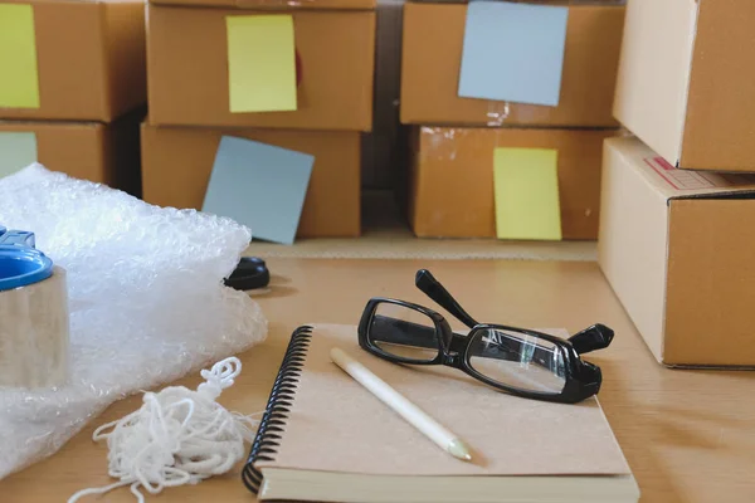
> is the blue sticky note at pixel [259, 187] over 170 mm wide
no
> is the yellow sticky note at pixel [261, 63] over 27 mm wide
yes
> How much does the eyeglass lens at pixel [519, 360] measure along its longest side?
58 mm
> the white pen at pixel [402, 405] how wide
9 mm
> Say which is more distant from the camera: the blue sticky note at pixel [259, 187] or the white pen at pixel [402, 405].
the blue sticky note
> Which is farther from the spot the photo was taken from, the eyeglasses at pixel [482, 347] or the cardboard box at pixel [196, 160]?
the cardboard box
